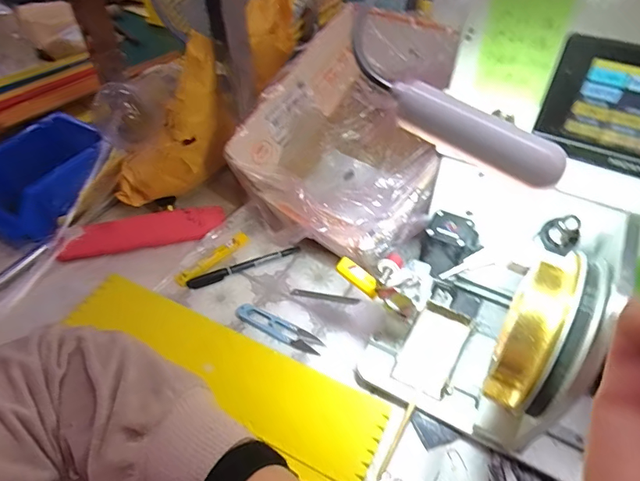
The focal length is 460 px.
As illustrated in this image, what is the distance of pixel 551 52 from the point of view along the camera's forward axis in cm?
30.3

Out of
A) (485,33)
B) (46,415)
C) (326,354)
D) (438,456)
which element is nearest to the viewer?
(46,415)

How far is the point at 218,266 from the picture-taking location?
21.77 inches

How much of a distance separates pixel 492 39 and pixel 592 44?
6.1cm

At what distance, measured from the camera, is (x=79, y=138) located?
0.632 m

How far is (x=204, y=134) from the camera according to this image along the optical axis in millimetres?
553

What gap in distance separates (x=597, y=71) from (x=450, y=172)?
17.0 centimetres

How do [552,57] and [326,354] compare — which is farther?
[326,354]

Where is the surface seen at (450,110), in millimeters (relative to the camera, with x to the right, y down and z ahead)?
(62, -62, 217)

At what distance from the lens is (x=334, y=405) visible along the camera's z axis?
420 millimetres

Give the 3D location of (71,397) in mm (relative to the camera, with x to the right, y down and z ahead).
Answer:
(-159, 101, 293)

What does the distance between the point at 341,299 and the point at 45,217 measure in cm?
39.3

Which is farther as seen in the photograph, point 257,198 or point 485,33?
point 257,198

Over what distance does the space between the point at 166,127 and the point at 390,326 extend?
344 mm

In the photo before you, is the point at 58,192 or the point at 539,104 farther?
the point at 58,192

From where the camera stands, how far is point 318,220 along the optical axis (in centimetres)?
50.4

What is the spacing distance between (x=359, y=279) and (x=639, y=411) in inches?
10.37

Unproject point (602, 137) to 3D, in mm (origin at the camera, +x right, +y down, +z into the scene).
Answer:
(197, -72, 318)

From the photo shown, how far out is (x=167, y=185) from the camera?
58.0cm

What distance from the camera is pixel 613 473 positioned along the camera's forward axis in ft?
0.450

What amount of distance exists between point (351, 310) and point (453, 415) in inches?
6.02

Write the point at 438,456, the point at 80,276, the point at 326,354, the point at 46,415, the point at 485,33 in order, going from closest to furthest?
the point at 46,415 → the point at 485,33 → the point at 438,456 → the point at 326,354 → the point at 80,276

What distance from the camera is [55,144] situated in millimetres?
629
